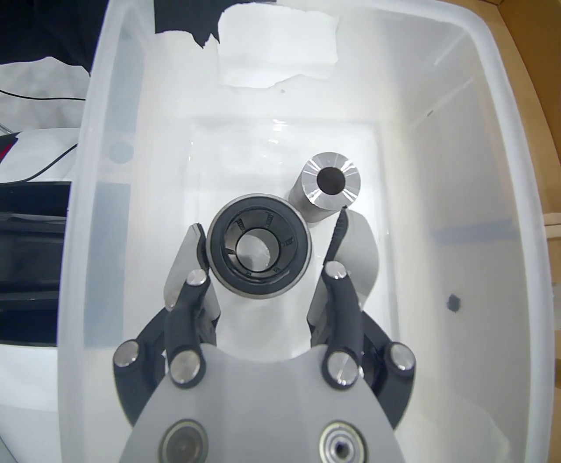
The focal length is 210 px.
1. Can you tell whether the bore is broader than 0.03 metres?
no
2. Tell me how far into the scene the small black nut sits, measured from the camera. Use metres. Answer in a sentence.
The photo places the small black nut at a depth of 0.117 metres.
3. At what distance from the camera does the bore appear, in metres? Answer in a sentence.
The camera sees the bore at a depth of 0.131 metres.
